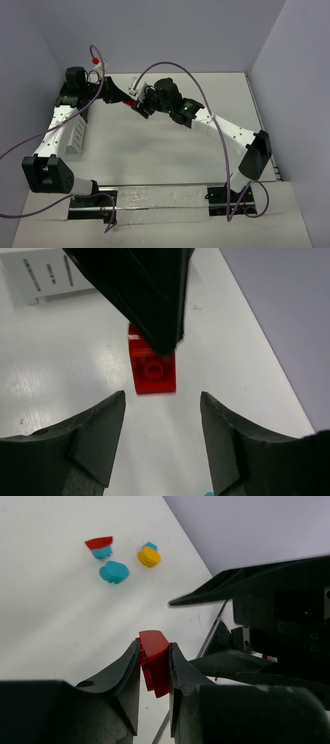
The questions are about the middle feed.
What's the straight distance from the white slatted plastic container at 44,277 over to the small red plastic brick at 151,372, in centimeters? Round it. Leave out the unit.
36
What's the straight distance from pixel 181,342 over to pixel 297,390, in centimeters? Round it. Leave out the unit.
34
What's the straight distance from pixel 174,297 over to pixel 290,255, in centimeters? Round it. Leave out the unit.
48
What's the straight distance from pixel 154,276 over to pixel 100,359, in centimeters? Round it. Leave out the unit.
34
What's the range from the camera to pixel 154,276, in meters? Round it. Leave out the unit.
0.11
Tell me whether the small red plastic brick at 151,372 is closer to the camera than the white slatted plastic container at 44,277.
Yes.
